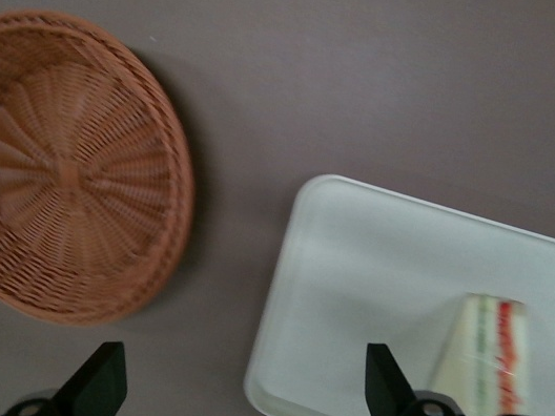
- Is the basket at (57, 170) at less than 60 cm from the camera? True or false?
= True
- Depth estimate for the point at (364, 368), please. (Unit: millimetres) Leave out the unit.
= 405
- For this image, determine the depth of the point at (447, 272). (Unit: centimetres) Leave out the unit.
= 37.2
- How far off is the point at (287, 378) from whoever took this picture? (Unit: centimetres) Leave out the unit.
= 42.4
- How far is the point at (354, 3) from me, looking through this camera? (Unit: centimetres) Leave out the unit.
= 34.9
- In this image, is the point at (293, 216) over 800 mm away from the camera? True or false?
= False
